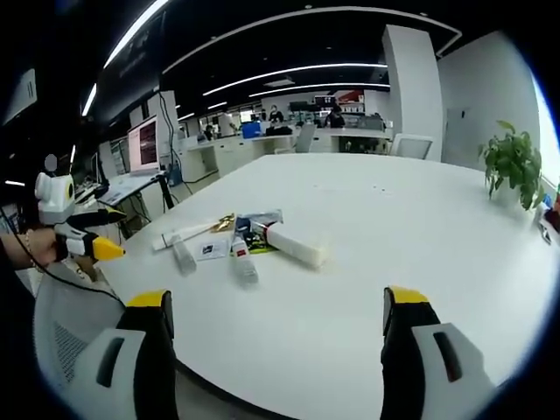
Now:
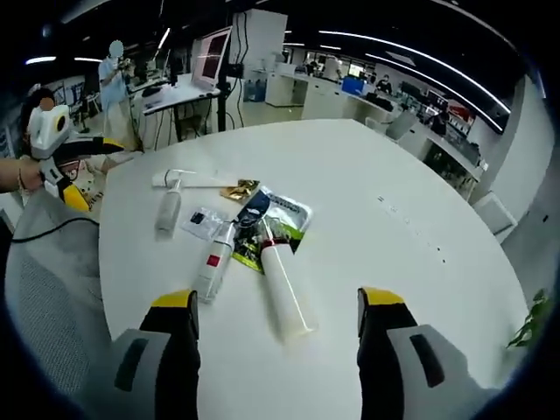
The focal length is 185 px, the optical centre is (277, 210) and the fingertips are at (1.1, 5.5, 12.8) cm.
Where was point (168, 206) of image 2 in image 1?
[182, 248]
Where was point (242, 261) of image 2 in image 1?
[257, 252]
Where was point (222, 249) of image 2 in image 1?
[242, 245]
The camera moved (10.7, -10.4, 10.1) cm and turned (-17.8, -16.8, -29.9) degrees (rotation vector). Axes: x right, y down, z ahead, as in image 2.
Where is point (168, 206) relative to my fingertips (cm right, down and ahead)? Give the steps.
Same point in image 1: (182, 248)
Lens distortion: significant, but it mostly cancels in the depth
With the camera's turn undone = (182, 248) rotated by (17.8, 16.8, 29.9) degrees = (249, 156)
Disparity in x = 249 - 168 = 81 px
Pixels from centre = 249 - 277 = -28 px
Depth = (focal length · move right - pixels from centre · move ahead) / disparity = (185 · 10.7 - (-28) · 10.1) / 81 = (1979.5 - (-282.8)) / 81 = 2262.3 / 81 = 27.9 cm
Right of the camera ≈ -18.7 cm
Down from the camera ≈ -0.7 cm
Offset = (right, down, depth) - fingertips = (-18.7, -0.7, 27.9) - (1.1, 5.5, 12.8) = (-19.8, -6.2, 15.1) cm
If I closed now, would that point be between the fingertips? no
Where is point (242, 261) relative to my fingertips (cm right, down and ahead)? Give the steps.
Same point in image 1: (257, 252)
Lens distortion: small
With the camera's turn undone = (257, 252) rotated by (17.8, 16.8, 29.9) degrees = (306, 195)
Disparity in y = 195 - 261 = -66 px
Pixels from centre = 195 - 210 = -15 px
Depth = (focal length · move down - pixels from centre · move ahead) / disparity = (185 · (-10.4) - (-15) · 10.1) / (-66) = (-1924 - (-151.5)) / (-66) = -1772.5 / (-66) = 26.9 cm
Right of the camera ≈ -5.2 cm
Down from the camera ≈ 7.7 cm
Offset = (right, down, depth) - fingertips = (-5.2, 7.7, 26.9) - (1.1, 5.5, 12.8) = (-6.3, 2.2, 14.1) cm
If I closed now, would that point be between the fingertips? no
